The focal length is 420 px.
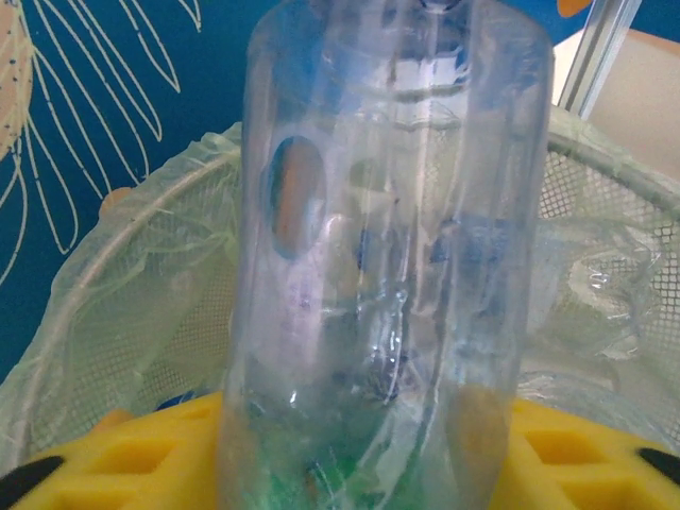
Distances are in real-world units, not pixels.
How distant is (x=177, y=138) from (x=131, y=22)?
2.95 inches

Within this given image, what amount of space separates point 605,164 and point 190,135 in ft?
0.810

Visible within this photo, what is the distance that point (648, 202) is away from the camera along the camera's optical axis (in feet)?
0.556

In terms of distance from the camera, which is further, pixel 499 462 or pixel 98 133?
pixel 98 133

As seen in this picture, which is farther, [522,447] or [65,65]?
[65,65]

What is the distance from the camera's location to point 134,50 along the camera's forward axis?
233 millimetres

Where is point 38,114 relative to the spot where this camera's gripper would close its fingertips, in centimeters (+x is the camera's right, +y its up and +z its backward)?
(-16.4, 11.0, -12.8)

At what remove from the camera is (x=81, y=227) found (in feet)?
0.901

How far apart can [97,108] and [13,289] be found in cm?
13.3

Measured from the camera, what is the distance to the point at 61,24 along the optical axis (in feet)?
0.674

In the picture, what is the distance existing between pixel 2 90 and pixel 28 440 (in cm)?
17.3

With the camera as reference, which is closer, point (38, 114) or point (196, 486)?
point (196, 486)

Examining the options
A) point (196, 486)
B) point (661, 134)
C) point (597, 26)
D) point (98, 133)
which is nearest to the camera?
point (196, 486)

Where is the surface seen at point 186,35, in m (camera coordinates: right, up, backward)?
(-0.091, 0.130, -0.246)

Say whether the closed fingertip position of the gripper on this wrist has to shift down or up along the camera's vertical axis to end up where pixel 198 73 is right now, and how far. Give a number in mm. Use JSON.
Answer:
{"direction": "up", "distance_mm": 150}

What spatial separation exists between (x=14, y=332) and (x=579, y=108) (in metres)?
0.748

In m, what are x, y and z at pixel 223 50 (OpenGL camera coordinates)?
(-0.075, 0.130, -0.265)

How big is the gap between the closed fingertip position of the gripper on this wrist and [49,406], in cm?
12.0

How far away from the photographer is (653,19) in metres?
0.521

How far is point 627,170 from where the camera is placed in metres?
0.176

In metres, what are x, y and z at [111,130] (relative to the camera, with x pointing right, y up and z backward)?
(-0.139, 0.075, -0.251)

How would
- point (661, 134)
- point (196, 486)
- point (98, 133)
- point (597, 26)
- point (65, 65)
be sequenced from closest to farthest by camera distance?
1. point (196, 486)
2. point (65, 65)
3. point (98, 133)
4. point (597, 26)
5. point (661, 134)

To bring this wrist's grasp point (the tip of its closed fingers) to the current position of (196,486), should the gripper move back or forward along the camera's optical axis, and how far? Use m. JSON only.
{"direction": "back", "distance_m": 0.030}

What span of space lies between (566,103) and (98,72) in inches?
25.52

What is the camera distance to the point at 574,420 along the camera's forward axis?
7.3 centimetres

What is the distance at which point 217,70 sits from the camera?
0.887 ft

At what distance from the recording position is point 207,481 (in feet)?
0.224
